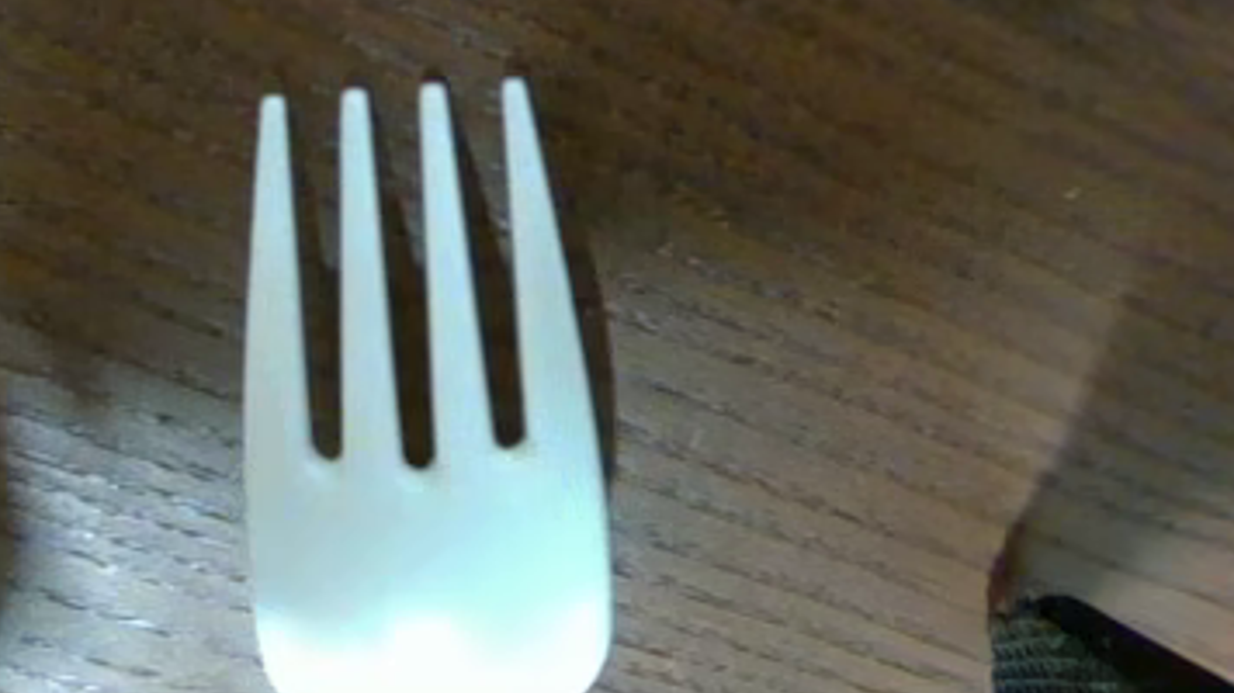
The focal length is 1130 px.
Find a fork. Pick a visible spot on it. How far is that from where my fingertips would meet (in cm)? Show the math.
Where the fingertips would meet: at (448, 656), depth: about 9.5 cm
Fork: at (431, 569), depth: about 8.9 cm
Ahead = object depth - fingertip depth = 8.9 - 9.5 = -0.6 cm
Right of the fingertips: about -0.1 cm
Down from the fingertips: about -0.9 cm
Distance = sqrt(ahead^2 + right^2 + down^2) = sqrt((-0.6)^2 + (-0.1)^2 + (-0.9)^2) = 1.1 cm
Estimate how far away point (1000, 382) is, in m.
0.09
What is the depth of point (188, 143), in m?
0.07
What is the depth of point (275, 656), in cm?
9.3
